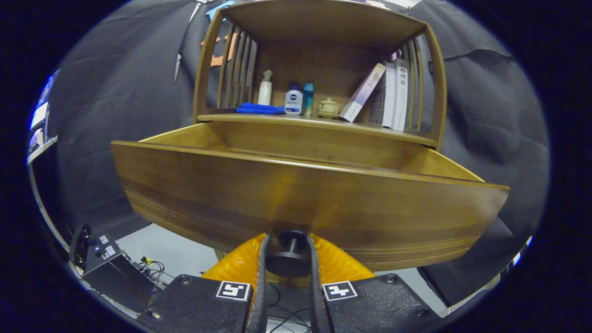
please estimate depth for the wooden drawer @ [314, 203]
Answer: about 129 millimetres
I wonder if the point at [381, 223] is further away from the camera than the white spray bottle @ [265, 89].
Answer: no
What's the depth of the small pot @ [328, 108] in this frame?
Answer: about 552 millimetres
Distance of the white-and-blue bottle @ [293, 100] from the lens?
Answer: about 594 millimetres
